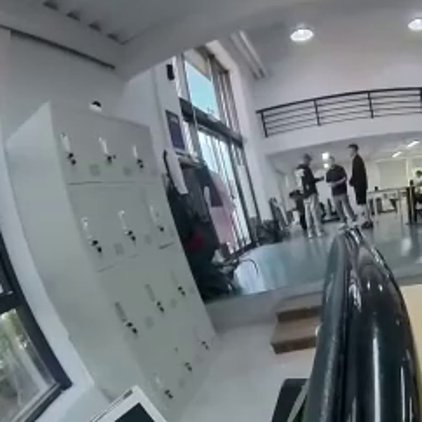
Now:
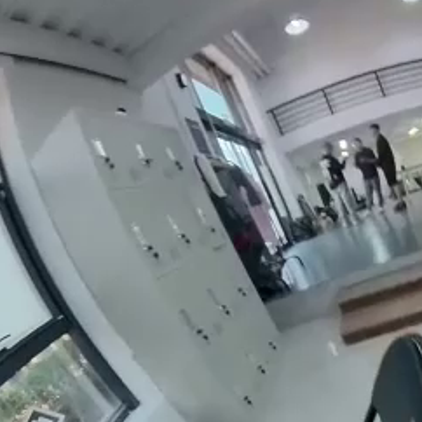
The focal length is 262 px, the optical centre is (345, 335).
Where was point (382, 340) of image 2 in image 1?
[307, 354]
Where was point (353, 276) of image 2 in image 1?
[299, 287]
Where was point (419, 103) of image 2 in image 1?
[405, 129]
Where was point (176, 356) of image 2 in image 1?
[108, 345]
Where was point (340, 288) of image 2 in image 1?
[283, 298]
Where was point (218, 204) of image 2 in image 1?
[176, 203]
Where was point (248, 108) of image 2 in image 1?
[238, 106]
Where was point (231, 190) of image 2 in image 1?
[193, 189]
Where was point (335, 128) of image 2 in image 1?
[319, 139]
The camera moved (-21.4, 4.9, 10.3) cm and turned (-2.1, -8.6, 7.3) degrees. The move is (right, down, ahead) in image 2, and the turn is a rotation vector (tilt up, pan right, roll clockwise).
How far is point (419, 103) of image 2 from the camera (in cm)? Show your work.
In image 1: (405, 129)
Lens distortion: too large to triangulate
Estimated depth ≈ 501.7 cm
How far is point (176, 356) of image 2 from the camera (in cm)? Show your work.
In image 1: (108, 345)
Lens distortion: too large to triangulate
Estimated depth ≈ 118.9 cm
